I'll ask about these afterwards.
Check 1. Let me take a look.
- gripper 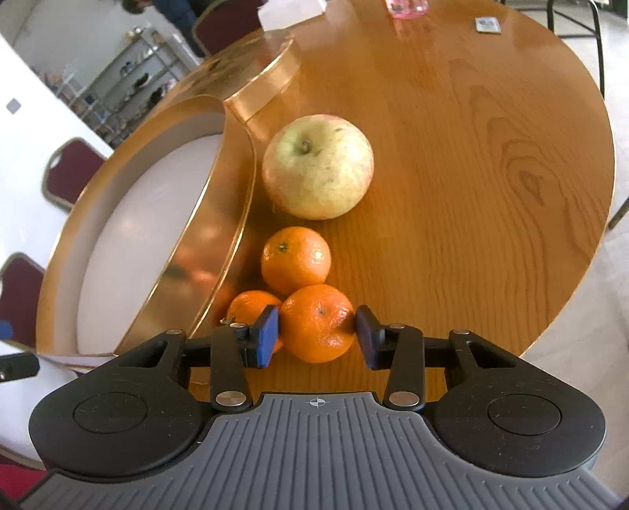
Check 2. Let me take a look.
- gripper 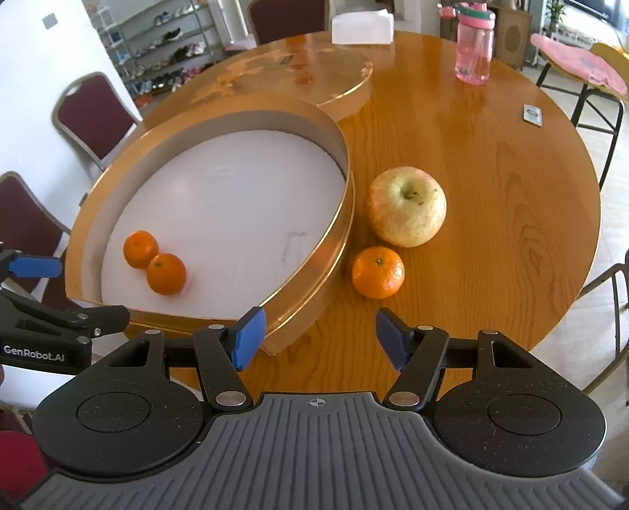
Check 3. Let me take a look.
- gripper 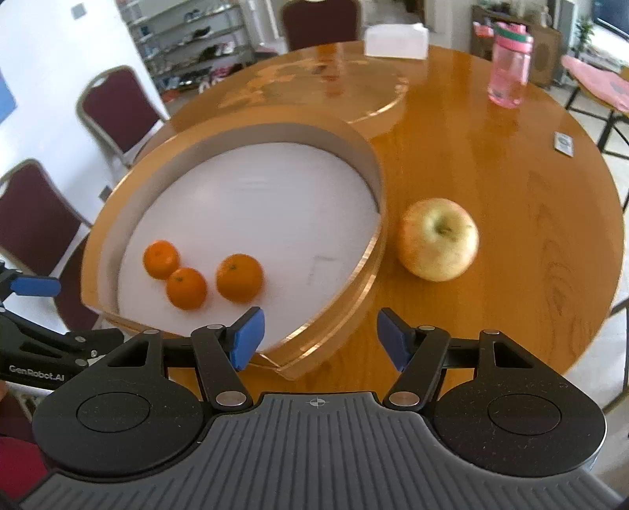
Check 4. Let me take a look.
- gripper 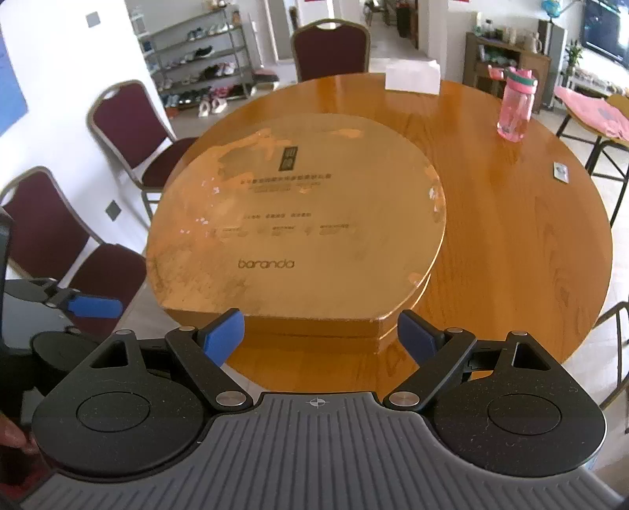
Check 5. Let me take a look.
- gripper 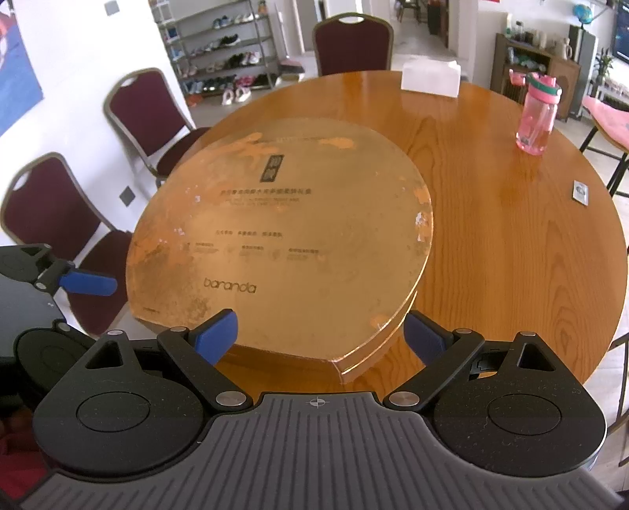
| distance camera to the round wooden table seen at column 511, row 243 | 360 millimetres |
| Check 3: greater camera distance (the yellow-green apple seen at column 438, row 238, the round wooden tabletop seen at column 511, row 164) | The round wooden tabletop |
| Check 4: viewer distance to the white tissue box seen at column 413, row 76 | 685 millimetres |
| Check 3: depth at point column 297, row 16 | 1026 millimetres |
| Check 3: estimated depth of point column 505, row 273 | 269 millimetres |
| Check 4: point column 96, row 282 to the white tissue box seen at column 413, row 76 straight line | 1263 millimetres |
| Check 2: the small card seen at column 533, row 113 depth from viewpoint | 391 millimetres |
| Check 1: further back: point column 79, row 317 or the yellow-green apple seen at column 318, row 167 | Point column 79, row 317 |
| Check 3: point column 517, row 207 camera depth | 313 millimetres |
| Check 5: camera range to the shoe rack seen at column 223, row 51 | 2505 millimetres |
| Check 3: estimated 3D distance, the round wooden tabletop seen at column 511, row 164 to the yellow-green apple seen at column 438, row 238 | 246 millimetres |
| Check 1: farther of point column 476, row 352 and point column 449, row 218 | Point column 449, row 218 |
